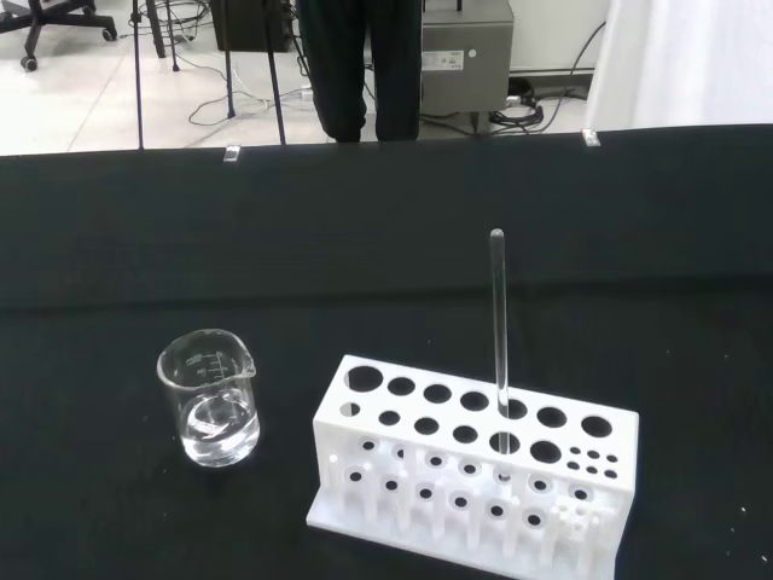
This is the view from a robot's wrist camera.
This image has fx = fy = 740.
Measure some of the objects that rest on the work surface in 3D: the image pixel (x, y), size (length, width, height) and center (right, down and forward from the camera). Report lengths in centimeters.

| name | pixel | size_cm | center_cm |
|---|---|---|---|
| glass beaker | [205, 375] | [7.1, 6.7, 9.6] | [-14.2, 9.0, 61.0] |

